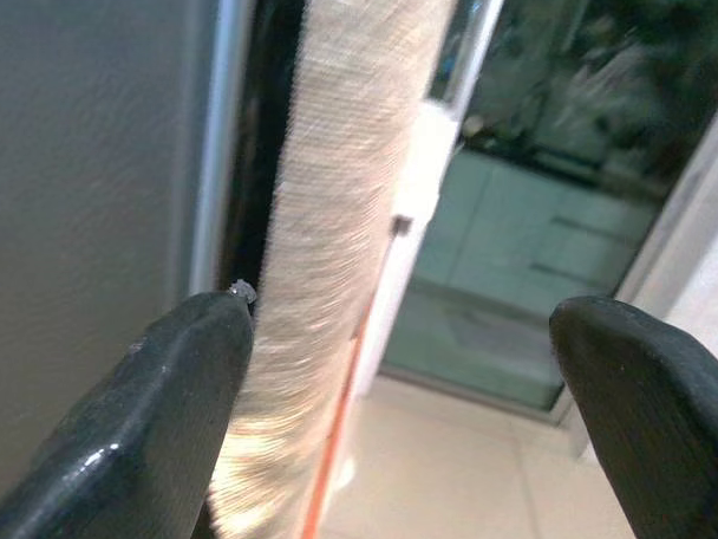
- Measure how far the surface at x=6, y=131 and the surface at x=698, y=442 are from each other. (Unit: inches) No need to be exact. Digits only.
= 6
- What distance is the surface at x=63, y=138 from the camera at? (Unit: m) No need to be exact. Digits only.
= 0.11
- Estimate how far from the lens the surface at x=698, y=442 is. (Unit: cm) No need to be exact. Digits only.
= 6
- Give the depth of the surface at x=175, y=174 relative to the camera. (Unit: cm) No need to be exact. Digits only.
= 11
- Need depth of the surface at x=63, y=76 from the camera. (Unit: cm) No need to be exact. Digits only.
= 10
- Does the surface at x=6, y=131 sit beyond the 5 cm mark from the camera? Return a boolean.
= True
